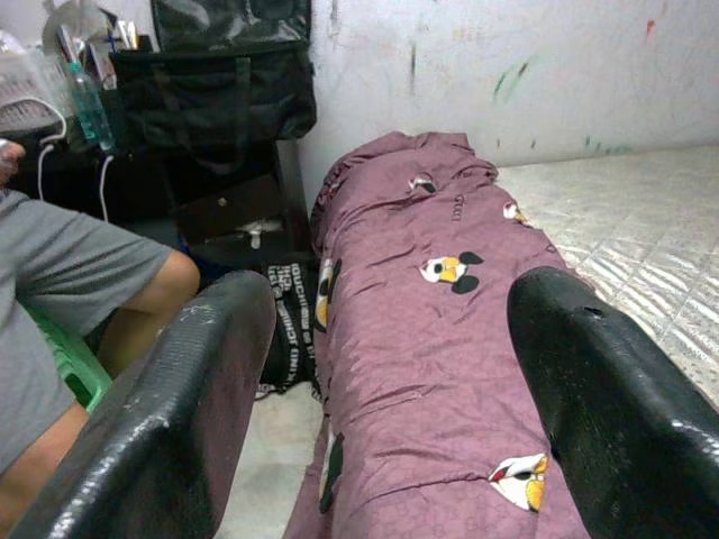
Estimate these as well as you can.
**Question:** How far off is pixel [454, 186] from whoever took this picture? Tell me briefly.
**Answer:** Roughly 126.1 cm.

**Question:** How far off is the bottle at pixel [91, 107] from whoever took this picture? Tell me briefly.
**Answer:** Roughly 119.2 cm.

**Question:** How far off is pixel [424, 339] from whoever took this picture? Tell me briefly.
**Answer:** Roughly 73.0 cm.

**Question:** How far off is pixel [666, 283] from whoever took this picture? Tell me briefly.
**Answer:** Roughly 81.7 cm.

**Question:** How far off is pixel [70, 353] from whoever took this picture? Tell me briefly.
**Answer:** Roughly 85.8 cm.

**Question:** How far off is pixel [65, 272] from whoever took this picture? Tell me briefly.
**Answer:** Roughly 79.0 cm.

